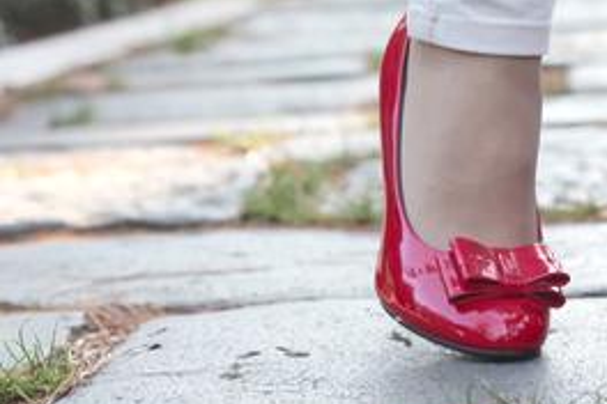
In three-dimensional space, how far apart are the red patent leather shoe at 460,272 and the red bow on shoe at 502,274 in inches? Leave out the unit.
0.9
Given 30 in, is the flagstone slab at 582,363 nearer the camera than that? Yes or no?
no
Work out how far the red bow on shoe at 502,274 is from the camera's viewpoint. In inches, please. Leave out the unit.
45.2
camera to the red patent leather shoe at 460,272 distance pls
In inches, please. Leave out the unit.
45.1
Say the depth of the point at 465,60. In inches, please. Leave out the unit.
45.9
